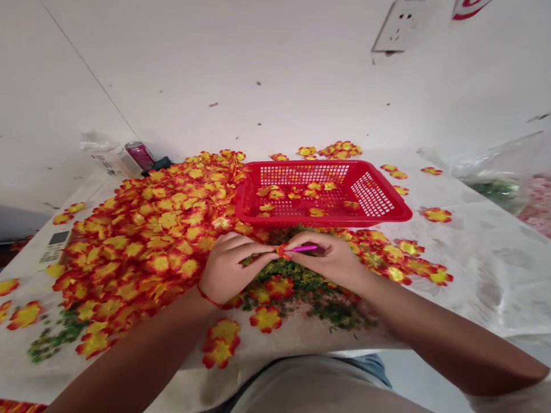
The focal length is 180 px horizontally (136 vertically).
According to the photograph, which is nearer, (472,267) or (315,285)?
(315,285)

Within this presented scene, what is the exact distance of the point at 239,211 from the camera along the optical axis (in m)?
0.365

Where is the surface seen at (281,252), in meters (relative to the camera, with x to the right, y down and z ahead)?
(0.008, 0.095, 0.281)

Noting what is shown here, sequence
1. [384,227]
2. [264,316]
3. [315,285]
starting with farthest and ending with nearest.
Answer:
[384,227], [315,285], [264,316]

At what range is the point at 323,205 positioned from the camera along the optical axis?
511mm

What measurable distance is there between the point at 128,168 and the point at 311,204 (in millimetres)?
598

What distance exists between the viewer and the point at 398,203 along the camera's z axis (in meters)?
0.412

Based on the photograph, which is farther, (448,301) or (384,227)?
(384,227)

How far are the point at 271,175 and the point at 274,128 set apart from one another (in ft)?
0.696

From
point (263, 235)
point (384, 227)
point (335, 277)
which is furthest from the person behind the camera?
point (384, 227)

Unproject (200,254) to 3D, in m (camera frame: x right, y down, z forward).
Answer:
(-0.145, 0.124, 0.333)

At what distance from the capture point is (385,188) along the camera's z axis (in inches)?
17.45

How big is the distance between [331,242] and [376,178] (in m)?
0.287

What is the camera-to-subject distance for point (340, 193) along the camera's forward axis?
1.806ft

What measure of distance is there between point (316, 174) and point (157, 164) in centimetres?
54.7

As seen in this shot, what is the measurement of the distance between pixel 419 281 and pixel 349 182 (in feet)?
1.095

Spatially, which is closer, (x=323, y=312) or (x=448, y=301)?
(x=323, y=312)

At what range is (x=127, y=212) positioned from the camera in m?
0.379

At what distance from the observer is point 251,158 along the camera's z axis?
68.4cm

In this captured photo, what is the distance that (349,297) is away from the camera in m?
0.349

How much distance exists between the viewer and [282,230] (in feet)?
1.340

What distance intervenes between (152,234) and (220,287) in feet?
0.701

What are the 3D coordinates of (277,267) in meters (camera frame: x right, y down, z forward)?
(0.002, 0.151, 0.343)
